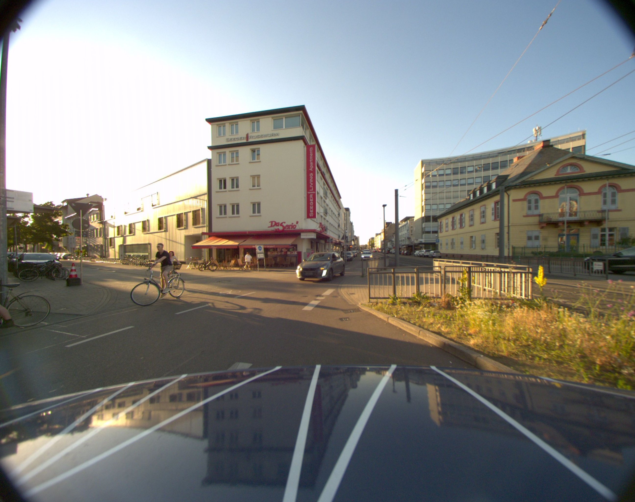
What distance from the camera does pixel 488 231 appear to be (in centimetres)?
3115

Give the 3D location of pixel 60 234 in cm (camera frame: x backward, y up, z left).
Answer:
(-3184, 268, 3685)

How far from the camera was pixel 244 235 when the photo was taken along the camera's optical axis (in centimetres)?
2352

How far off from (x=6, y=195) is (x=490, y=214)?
40.3 m

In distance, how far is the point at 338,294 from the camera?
8389mm

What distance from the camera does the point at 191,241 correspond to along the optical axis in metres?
28.5

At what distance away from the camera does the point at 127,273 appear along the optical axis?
63.7ft

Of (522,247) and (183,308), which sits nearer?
(183,308)

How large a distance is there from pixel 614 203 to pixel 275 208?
112ft

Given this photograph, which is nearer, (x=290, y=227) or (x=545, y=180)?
(x=290, y=227)

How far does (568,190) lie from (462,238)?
46.5ft

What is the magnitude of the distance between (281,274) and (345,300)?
9.24 metres

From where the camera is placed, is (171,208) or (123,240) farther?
(123,240)

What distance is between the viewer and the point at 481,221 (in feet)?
108

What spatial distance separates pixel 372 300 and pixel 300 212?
16734mm

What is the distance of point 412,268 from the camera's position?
1840 centimetres

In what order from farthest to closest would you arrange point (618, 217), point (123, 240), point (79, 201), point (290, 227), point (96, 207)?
point (79, 201), point (96, 207), point (123, 240), point (618, 217), point (290, 227)

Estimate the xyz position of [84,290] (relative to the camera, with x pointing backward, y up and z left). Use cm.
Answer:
(-1018, -168, 1068)

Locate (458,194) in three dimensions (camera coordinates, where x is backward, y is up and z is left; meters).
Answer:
(-61.05, 16.21, -38.25)

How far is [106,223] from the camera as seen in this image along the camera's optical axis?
45949mm

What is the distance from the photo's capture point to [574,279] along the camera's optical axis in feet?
37.0

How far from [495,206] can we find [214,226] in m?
35.1

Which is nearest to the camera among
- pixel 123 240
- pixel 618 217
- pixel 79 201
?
pixel 618 217
